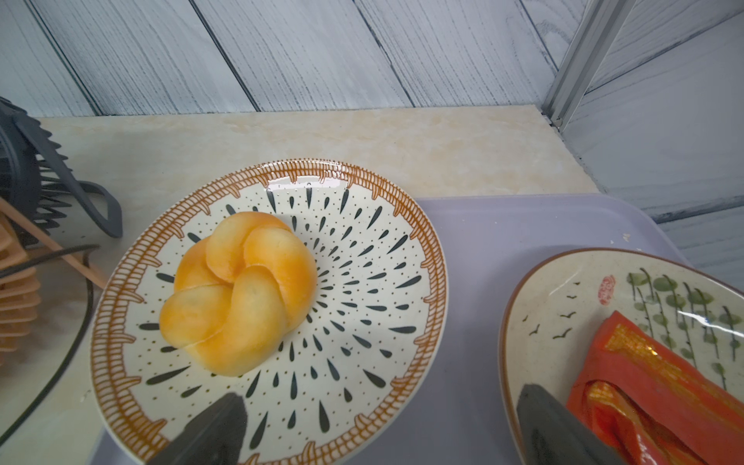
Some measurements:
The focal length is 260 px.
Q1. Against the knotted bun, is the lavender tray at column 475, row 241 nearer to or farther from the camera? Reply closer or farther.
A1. Farther.

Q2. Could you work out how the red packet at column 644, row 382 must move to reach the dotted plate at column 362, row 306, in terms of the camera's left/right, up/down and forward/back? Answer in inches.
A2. Left by 5.7 inches / up by 1.0 inches / forward by 1.6 inches.

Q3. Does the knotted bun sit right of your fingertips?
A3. No.

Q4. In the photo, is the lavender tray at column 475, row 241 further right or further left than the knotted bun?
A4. Right.

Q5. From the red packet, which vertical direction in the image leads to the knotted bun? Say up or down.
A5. Up.

